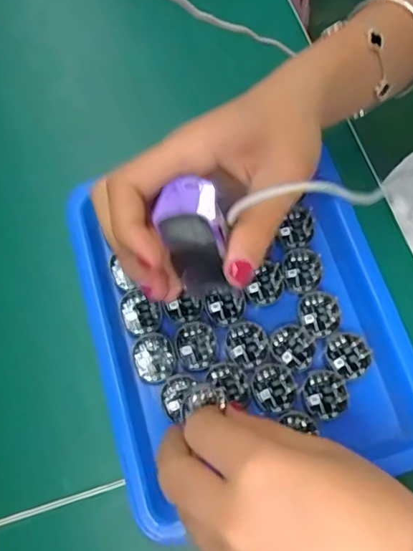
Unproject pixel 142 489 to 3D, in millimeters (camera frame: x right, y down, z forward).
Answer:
(-34, 115, 286)

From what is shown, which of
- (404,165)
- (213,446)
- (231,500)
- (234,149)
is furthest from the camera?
(404,165)

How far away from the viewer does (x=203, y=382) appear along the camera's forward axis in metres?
0.312

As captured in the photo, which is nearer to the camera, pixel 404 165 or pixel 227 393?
pixel 227 393

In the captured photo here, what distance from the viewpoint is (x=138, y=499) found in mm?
284

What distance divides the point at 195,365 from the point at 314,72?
0.174m

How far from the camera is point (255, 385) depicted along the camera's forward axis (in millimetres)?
313

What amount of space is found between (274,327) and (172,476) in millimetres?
134

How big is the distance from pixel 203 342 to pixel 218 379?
0.024 m

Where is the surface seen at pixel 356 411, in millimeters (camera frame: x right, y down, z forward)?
(86, 78, 306)

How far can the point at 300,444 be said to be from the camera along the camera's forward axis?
0.673 ft

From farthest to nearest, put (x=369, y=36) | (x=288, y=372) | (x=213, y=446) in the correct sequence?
(x=288, y=372) > (x=369, y=36) > (x=213, y=446)

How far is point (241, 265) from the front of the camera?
23.1cm

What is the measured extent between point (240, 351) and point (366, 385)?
0.245 feet

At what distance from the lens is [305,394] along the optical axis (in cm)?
31.1

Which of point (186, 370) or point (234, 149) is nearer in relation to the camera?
point (234, 149)

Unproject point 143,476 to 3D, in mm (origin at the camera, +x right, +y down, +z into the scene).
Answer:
(-34, 110, 290)

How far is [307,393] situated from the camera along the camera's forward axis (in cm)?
31.1

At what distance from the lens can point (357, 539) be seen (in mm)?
174

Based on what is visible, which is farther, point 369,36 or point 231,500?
point 369,36

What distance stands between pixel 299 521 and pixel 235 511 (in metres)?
0.021

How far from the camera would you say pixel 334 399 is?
0.309 meters

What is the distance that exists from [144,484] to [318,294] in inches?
5.92
